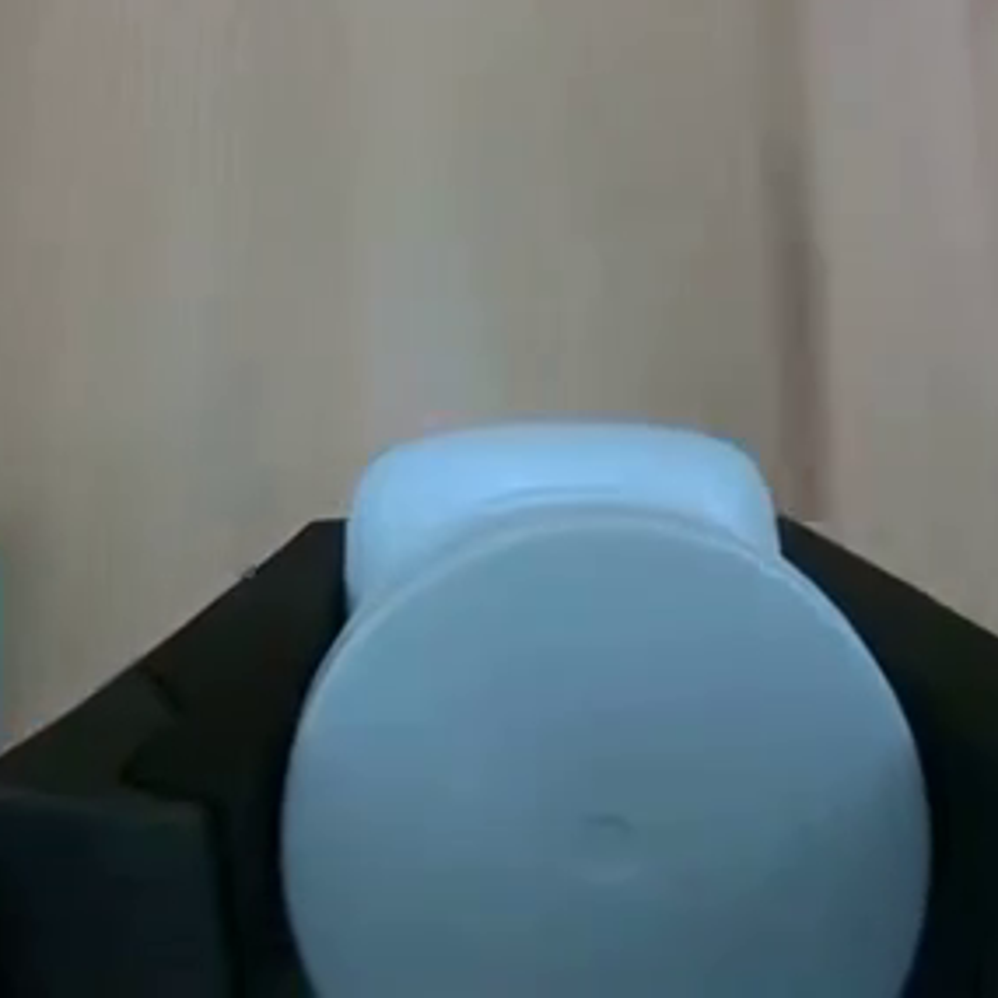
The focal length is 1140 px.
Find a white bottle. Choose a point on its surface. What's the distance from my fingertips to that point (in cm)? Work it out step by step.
Where the fingertips would meet: pixel (539, 579), depth: about 11.0 cm
White bottle: pixel (607, 807), depth: about 6.7 cm
Ahead = object depth - fingertip depth = 6.7 - 11.0 = -4.3 cm
Right of the fingertips: about 0.0 cm
Down from the fingertips: about 0.6 cm
Distance = sqrt(ahead^2 + right^2 + down^2) = sqrt((-4.3)^2 + 0.0^2 + 0.6^2) = 4.3 cm
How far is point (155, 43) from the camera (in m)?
0.185
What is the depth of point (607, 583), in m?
0.068
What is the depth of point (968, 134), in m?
0.304
